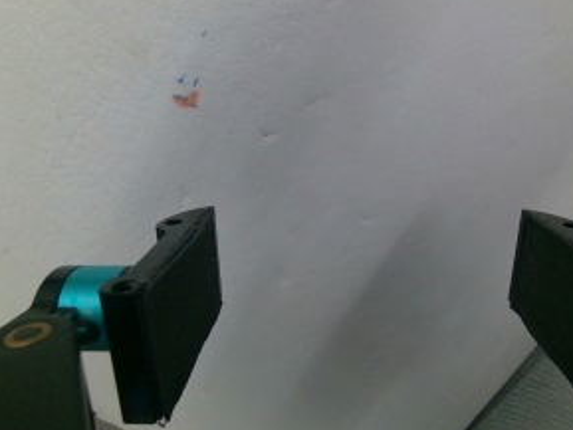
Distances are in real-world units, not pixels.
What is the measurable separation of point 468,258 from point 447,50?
66mm

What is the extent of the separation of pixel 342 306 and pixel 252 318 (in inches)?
1.28

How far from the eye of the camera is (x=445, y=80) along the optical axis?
5.01 inches

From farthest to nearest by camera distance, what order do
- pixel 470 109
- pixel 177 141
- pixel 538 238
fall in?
1. pixel 177 141
2. pixel 470 109
3. pixel 538 238

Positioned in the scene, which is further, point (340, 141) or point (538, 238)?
point (340, 141)

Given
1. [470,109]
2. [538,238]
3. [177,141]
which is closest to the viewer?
[538,238]

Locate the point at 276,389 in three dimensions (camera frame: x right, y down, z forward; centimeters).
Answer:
(-0.3, 6.4, 16.0)

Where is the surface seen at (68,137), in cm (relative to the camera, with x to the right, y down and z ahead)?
(-7.5, -2.7, 15.5)

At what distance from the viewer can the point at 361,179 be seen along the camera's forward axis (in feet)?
0.45

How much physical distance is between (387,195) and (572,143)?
58 mm

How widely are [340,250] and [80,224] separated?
9.4cm

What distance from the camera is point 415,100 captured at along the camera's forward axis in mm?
130

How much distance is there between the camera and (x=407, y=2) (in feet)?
0.41

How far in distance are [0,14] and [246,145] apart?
93 millimetres

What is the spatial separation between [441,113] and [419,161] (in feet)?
0.05

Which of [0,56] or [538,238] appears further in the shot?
[0,56]

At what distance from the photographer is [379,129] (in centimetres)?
13.4

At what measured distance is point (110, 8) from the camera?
0.14m

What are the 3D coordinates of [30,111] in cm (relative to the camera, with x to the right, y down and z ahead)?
(-8.8, -3.6, 15.6)

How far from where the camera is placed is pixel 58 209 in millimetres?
162

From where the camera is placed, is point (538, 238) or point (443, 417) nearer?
point (538, 238)

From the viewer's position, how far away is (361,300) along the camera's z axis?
0.15 m

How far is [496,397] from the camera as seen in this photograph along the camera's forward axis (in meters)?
0.14
